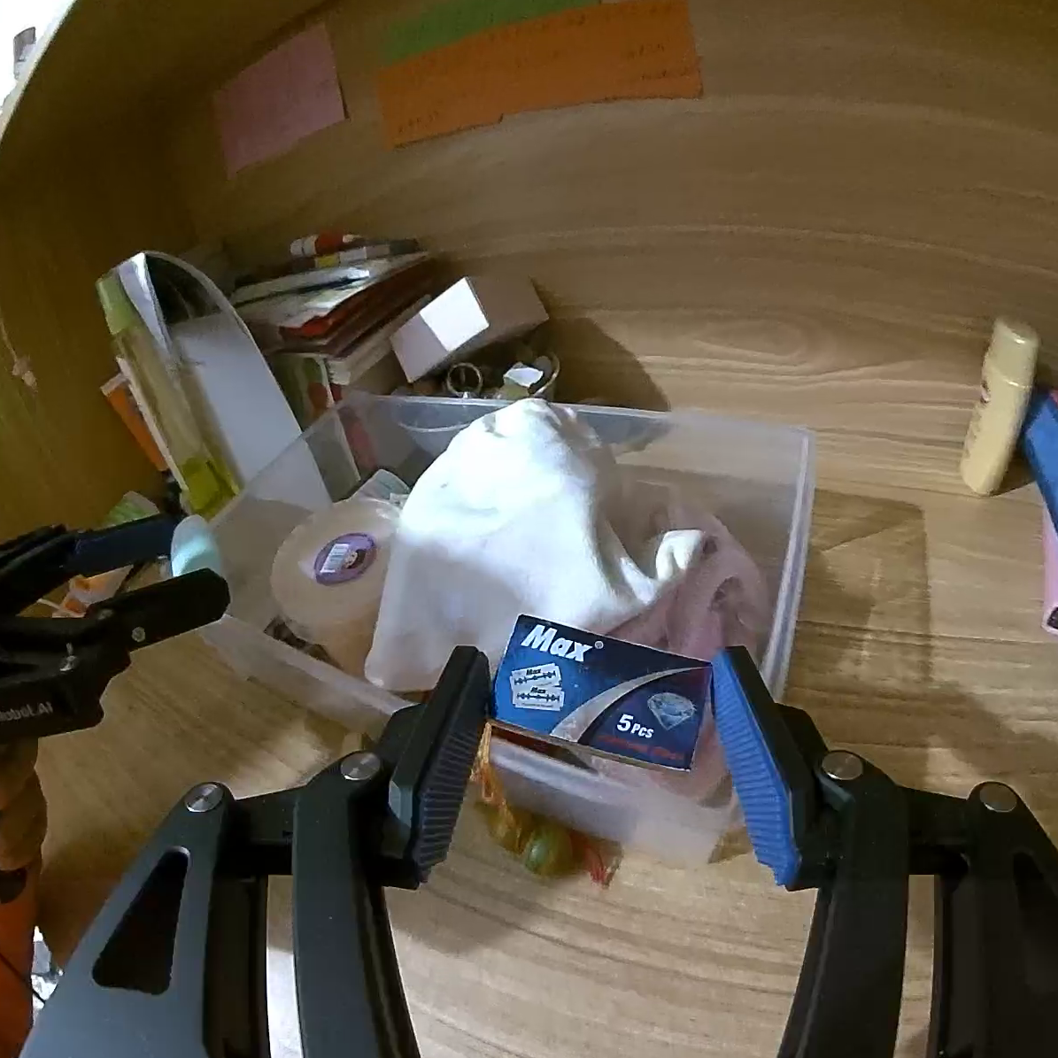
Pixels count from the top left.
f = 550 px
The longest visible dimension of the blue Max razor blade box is 4.7 cm.
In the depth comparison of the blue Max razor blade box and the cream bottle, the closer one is the blue Max razor blade box.
